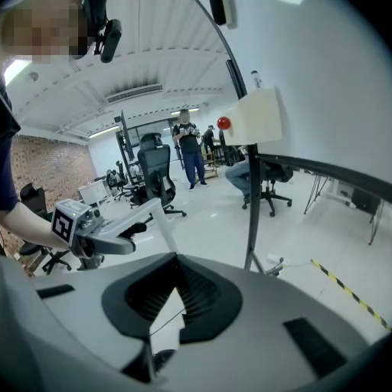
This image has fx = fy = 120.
The range from the camera to the spot at pixel (102, 180) is 3.52 m.
The depth of the spot at pixel (181, 124) exceeds that of the spot at pixel (79, 240) by 1.97 m.
Comparing how far the spot at pixel (135, 149) and the spot at pixel (225, 222) are from the camera, the nearer is the spot at pixel (225, 222).
The spot at pixel (263, 104) appears at a camera distance of 0.18 m.
From where the picture was taken, the spot at pixel (203, 122) is about 4.55 m away.
The vector from the spot at pixel (102, 180) to the spot at pixel (263, 104) has a length of 5.01 m.
